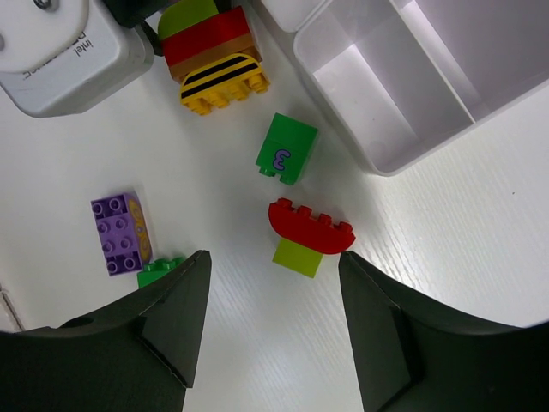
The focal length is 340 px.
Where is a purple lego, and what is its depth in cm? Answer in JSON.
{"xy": [117, 214], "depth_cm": 26.7}
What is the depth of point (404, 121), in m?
0.24
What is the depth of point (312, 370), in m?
0.27
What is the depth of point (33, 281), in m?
0.30
